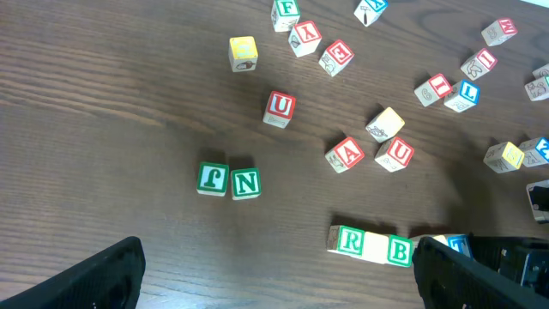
Q: lateral offset of the red-lettered cube at (346,154) from the end effector's fingertips.
Answer:
right by 8.3 centimetres
Is 70 centimetres more than the distance from the fingertips to the skewed yellow cube at (243,50)?
Answer:
yes
How far ahead along the tool axis is the red-lettered cube at (346,154) from the TCP?
Answer:
22.7 centimetres
